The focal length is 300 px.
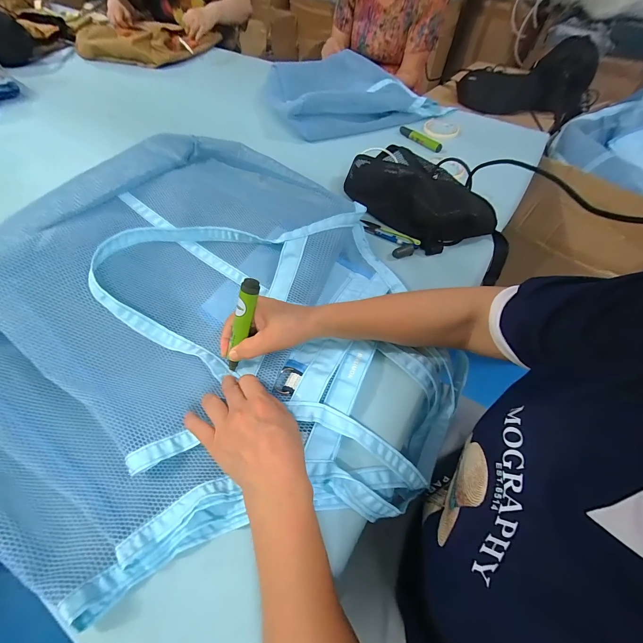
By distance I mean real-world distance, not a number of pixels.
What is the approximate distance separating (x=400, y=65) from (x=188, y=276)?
4.068 feet

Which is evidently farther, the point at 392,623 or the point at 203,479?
the point at 392,623

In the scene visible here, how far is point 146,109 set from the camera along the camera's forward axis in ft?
2.772

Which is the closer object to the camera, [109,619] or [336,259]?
[109,619]

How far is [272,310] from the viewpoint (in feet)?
1.065

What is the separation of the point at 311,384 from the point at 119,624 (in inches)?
9.71

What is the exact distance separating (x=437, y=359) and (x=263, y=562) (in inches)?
11.23

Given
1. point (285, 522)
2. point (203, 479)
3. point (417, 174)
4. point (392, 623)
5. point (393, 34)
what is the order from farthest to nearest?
point (393, 34) → point (417, 174) → point (392, 623) → point (203, 479) → point (285, 522)

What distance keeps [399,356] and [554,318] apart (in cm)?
16.7

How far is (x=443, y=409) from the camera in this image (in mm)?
399

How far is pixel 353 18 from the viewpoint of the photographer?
103.9 centimetres

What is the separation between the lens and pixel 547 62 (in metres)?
0.897

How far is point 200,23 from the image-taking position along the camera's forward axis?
101.5 cm

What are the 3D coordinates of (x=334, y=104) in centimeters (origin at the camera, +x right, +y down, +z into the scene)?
(3.1, -51.2, 69.9)

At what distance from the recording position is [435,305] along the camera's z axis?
342mm

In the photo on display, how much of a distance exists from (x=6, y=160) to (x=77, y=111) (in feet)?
0.825

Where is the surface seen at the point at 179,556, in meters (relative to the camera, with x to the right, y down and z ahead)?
(-0.126, 0.208, 0.263)

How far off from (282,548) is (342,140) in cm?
80.1

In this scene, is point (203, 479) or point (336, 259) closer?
point (203, 479)

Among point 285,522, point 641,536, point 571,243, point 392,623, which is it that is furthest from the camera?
point 571,243

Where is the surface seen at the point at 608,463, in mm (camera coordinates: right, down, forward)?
(185, 92, 192)

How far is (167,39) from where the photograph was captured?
915mm

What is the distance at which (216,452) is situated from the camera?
0.267 metres
